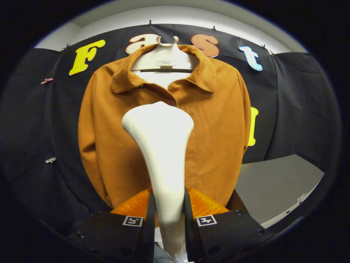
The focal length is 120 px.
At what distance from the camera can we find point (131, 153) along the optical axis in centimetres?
22.8

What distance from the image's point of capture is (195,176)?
0.841 feet

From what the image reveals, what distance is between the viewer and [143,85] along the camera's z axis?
20.0 cm

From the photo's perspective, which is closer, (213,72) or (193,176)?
(213,72)

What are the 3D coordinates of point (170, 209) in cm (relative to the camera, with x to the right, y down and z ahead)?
(-0.4, 9.2, 9.8)

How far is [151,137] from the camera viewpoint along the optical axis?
0.392 ft

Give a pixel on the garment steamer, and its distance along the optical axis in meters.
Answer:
(162,157), 0.115 meters

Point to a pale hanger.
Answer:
[165,54]

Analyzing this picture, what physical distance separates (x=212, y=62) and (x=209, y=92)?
0.343 ft

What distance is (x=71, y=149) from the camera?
1.907ft

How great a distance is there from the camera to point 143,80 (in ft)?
0.671

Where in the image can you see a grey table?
(277, 182)

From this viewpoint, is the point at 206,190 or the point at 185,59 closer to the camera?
the point at 185,59

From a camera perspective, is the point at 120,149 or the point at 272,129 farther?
the point at 272,129

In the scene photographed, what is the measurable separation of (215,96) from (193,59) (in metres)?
0.122

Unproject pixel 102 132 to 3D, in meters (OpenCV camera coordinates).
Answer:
(-0.150, 0.002, 0.216)

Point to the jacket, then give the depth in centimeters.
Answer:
(211,129), 24.5 centimeters

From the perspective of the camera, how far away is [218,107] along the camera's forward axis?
0.241 meters

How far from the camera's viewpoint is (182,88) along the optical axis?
222 mm

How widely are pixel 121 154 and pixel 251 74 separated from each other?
0.959 meters

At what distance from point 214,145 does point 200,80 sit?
156 millimetres
